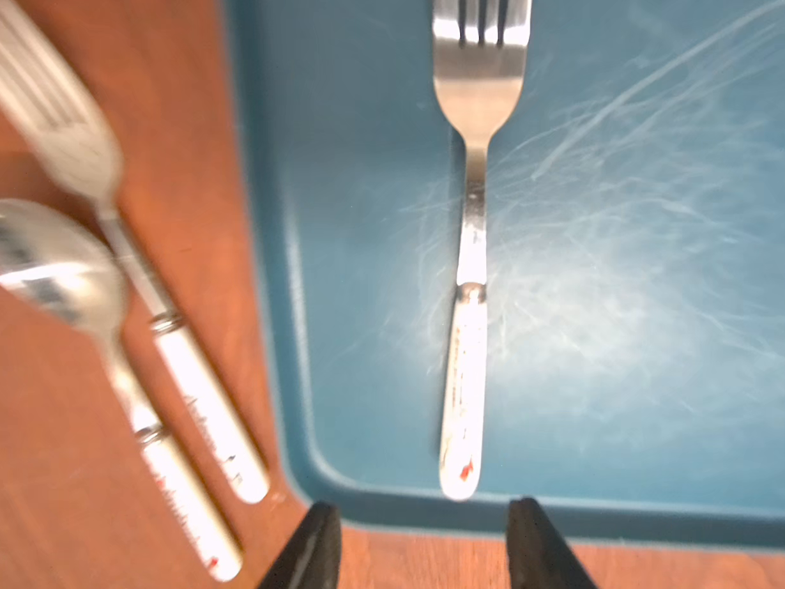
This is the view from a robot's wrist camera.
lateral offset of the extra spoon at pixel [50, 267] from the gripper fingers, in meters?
left 0.125 meters

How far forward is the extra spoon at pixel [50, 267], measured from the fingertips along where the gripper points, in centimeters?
6.2 centimeters

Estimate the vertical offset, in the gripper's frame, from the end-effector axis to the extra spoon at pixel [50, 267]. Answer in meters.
up 0.023 meters

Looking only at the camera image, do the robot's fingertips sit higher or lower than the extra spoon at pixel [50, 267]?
lower

